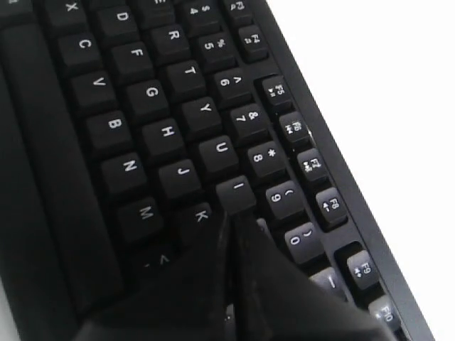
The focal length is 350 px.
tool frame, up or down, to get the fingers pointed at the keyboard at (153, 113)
Up.
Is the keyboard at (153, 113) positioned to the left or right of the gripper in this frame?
Left.
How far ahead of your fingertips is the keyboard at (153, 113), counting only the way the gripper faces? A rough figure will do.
4 centimetres.
